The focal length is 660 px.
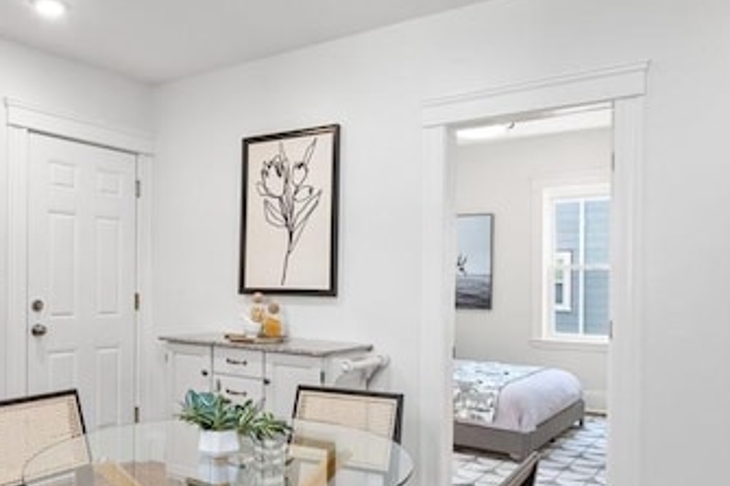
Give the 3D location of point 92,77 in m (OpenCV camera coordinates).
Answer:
(-1.68, -1.01, 4.00)

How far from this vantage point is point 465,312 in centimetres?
687

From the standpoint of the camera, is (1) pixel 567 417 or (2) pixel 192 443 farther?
(1) pixel 567 417

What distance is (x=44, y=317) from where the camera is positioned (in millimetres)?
3636

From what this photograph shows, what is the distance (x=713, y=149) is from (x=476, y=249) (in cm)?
420

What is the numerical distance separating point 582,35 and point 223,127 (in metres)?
2.14

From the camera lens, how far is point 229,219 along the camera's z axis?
403cm

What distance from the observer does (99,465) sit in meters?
1.95

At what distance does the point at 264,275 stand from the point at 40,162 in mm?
1430

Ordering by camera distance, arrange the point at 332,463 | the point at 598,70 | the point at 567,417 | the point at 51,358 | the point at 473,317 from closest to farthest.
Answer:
1. the point at 332,463
2. the point at 598,70
3. the point at 51,358
4. the point at 567,417
5. the point at 473,317

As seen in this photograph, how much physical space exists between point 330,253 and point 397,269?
1.33ft

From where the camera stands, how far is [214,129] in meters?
4.12

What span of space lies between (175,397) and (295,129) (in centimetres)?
165

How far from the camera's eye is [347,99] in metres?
3.60

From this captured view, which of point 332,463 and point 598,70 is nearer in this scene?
point 332,463

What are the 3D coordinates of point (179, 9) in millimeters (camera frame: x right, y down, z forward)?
(-903, -1120, 3206)

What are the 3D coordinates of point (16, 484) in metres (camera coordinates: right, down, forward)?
(-1.10, 0.76, 1.96)

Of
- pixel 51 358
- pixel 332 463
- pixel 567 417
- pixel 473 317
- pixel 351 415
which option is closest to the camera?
pixel 332 463

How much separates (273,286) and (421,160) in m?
1.13

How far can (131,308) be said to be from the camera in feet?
13.7

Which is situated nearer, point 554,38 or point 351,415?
point 351,415

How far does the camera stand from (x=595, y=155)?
624 centimetres

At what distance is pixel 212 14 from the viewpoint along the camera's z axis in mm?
3271
